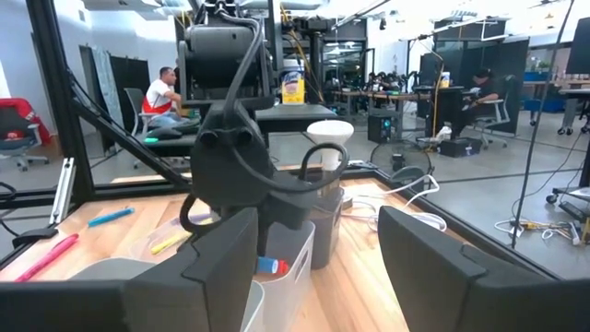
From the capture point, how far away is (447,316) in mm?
68

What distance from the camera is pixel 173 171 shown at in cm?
72.7

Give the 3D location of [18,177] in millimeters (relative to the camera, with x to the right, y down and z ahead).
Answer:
(-3498, 120, 3778)

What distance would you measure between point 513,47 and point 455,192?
318.1 centimetres

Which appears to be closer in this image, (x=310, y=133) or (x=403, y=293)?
(x=403, y=293)

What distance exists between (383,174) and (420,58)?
15.982ft

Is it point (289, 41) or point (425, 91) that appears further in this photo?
point (425, 91)

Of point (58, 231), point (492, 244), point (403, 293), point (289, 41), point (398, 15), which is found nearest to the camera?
point (403, 293)

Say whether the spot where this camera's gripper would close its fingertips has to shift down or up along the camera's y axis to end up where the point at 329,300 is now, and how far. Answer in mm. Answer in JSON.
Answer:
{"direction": "down", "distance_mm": 145}

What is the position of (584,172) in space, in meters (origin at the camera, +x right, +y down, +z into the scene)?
(2.596, 0.042, 2.618)

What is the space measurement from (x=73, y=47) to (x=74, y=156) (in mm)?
5367

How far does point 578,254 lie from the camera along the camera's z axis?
1.891 metres

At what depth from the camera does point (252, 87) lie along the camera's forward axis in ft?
0.926

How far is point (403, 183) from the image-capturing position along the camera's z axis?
0.702 m

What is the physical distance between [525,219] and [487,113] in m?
2.315

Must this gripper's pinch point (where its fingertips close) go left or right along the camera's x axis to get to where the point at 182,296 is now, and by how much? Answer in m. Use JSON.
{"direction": "left", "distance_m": 0.028}

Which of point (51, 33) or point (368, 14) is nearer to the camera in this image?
point (51, 33)

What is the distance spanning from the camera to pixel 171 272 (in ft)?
0.198

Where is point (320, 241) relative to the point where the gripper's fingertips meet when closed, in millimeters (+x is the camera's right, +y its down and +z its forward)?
(30, 85, 315)

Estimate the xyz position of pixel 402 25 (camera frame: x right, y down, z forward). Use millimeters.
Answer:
(1879, -2424, 5019)

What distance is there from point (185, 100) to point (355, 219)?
1.368ft

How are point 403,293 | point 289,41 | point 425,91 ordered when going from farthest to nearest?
point 425,91, point 289,41, point 403,293

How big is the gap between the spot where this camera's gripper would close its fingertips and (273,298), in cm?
21.0

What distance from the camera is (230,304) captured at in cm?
7.2

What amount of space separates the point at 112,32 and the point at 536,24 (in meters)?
6.819

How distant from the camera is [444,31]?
4.868 m

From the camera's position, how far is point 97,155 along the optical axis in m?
4.799
